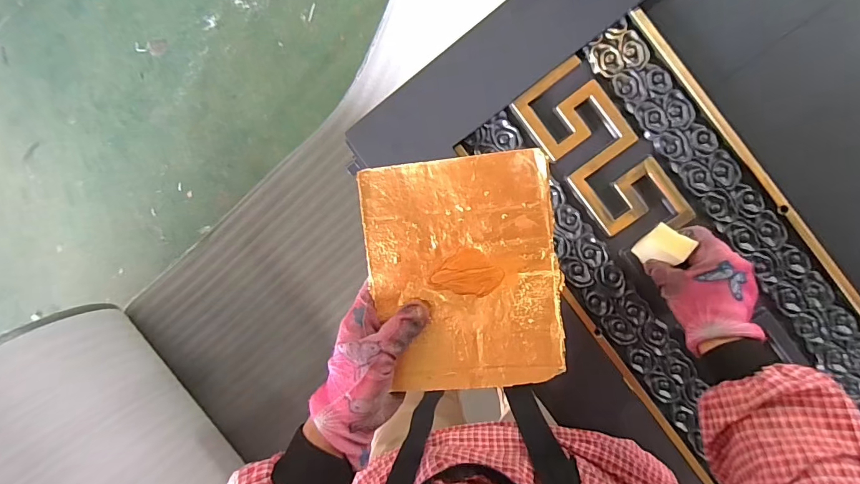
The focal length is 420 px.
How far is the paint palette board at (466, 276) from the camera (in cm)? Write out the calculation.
Edge pixels: (450, 158), (479, 388)
True span ≈ 17.3 cm
Span in pixels = √((479 - 450)² + (388 - 158)²) = 232 px
Distance from the camera = focal length × true span / span in pixels = 420 × 17.3 / 232 = 31.3 cm
